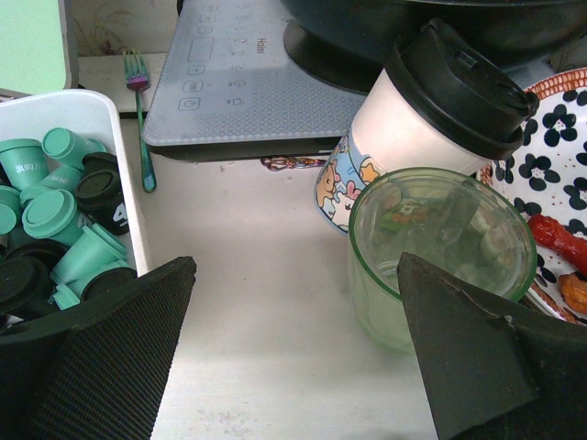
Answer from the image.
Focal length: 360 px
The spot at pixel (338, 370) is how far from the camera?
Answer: approx. 0.214 meters
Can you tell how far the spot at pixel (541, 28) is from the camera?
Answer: approx. 0.213 meters
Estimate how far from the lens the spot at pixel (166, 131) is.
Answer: approx. 0.276 meters
